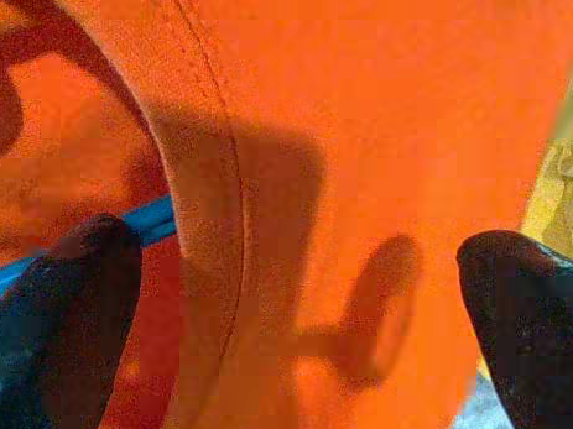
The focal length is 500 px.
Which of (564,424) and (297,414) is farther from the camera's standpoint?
(297,414)

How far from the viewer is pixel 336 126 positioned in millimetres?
103

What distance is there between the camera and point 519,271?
85 millimetres

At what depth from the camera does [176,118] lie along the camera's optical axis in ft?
0.259

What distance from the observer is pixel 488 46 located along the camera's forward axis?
0.431 ft

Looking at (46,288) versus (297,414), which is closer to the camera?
(46,288)

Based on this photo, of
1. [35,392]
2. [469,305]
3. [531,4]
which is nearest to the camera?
[35,392]

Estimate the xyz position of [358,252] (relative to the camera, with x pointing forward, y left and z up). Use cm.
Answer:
(12.1, -1.7, -0.9)

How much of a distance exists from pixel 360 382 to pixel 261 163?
81 mm

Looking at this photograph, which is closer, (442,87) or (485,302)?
(485,302)

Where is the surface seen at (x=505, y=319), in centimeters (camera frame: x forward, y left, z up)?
(8.9, -3.8, -1.8)

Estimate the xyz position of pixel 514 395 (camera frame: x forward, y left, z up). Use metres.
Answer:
(0.085, -0.038, -0.030)

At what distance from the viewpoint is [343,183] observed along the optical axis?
4.19 inches

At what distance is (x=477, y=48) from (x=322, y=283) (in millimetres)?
71

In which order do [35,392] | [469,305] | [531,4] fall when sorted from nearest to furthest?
1. [35,392]
2. [469,305]
3. [531,4]

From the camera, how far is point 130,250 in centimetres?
9.3

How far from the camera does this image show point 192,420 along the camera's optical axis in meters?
0.099

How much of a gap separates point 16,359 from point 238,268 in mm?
47

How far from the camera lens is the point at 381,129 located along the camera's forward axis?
0.112 metres

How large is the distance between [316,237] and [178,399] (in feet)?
0.140

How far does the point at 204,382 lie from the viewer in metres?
0.099

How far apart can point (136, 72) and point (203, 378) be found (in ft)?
0.195

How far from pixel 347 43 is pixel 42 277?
7.2 cm
